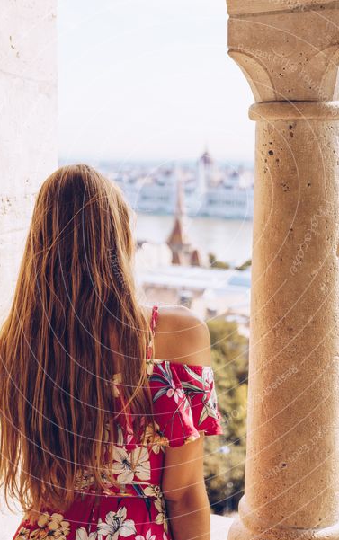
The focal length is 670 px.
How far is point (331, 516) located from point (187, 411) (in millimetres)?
1778

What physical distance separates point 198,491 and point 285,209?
1.68 metres

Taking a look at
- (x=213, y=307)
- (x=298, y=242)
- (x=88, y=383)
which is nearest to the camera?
(x=88, y=383)

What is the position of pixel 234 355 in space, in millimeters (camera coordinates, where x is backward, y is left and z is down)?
(-19984, -1914, 2517)

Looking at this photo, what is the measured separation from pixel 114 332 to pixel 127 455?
0.53 meters

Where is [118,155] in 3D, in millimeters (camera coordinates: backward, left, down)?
(-3342, 255, -569)

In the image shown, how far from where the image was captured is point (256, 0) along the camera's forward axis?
365cm

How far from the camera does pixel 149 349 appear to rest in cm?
263

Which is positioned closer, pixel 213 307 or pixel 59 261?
pixel 59 261

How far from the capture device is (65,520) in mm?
2738

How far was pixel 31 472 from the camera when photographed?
8.85 ft

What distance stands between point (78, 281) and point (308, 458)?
78.1 inches

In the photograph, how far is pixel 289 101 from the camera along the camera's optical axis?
143 inches

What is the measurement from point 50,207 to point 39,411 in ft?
2.62

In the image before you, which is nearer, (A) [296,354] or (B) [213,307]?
(A) [296,354]

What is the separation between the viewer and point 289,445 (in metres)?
3.90

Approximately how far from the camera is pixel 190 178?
4361 millimetres

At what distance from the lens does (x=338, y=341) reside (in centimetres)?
388

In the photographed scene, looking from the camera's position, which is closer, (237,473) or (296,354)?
(296,354)

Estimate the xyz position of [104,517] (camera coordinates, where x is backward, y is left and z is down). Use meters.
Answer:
(-2.74, 0.26, 0.98)

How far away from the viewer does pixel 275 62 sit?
11.9 feet

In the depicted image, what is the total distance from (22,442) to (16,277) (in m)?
1.63

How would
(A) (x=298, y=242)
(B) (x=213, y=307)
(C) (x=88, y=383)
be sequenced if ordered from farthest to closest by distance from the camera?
1. (B) (x=213, y=307)
2. (A) (x=298, y=242)
3. (C) (x=88, y=383)
